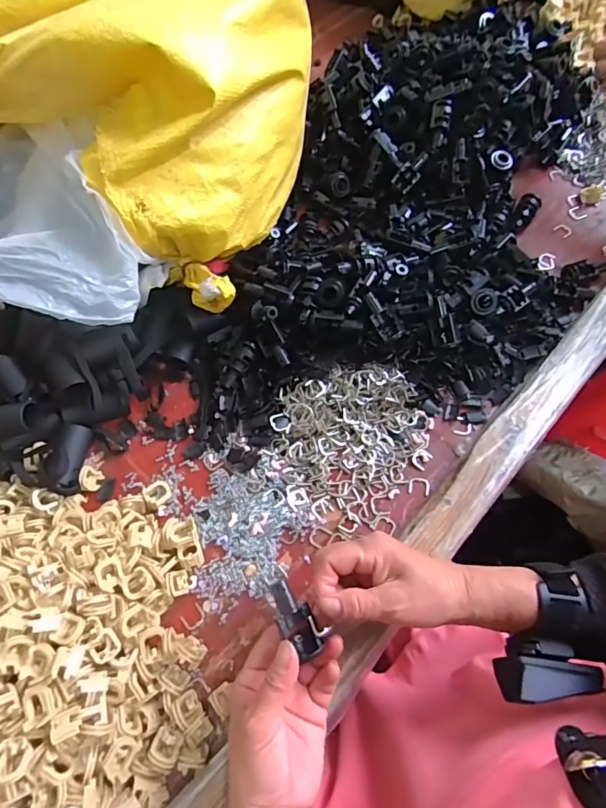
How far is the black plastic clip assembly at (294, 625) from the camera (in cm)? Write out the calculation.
Endpoints: (276, 580), (313, 659)
True span ≈ 6.0 cm
Apparent span = √((313 - 276)² + (659 - 580)²) = 87 px
Focal length ≈ 460 px
Distance from the camera = focal length × true span / apparent span = 460 × 6.0 / 87 = 31.7 cm
